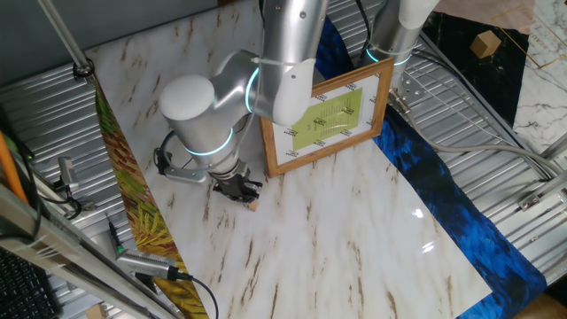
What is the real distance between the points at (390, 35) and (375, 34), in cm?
4.8
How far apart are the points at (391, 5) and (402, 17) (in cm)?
3.8
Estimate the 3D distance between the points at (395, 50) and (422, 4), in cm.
15.1
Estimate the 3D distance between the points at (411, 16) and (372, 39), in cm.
14.0
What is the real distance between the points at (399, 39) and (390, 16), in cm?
6.6
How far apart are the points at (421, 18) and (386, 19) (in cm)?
7.8
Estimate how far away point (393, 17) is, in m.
0.949
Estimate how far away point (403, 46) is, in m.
1.019
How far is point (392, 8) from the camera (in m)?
0.934
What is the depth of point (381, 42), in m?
1.027
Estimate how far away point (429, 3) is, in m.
0.907
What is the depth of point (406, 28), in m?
0.964
